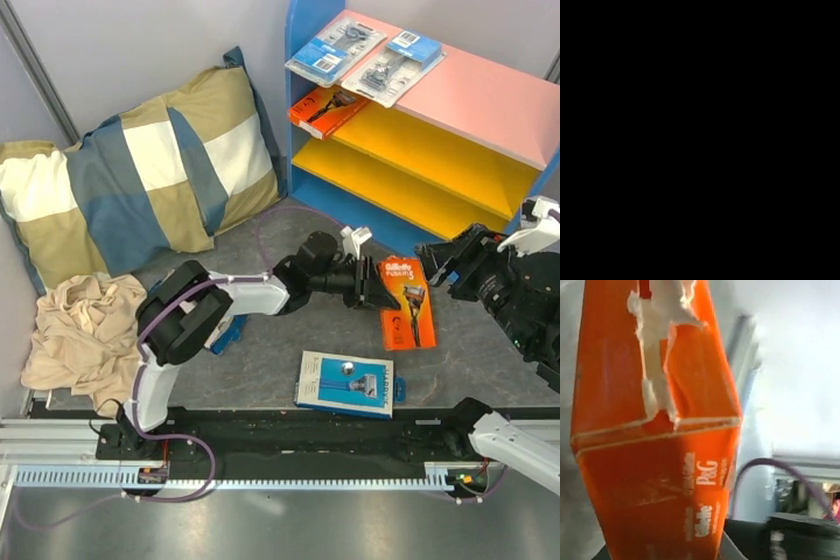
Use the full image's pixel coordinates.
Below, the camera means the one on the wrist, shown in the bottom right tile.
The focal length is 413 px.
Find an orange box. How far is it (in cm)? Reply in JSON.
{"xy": [654, 523], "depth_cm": 7.8}
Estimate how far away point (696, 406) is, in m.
0.061
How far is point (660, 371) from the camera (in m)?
0.064
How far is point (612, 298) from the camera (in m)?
0.072
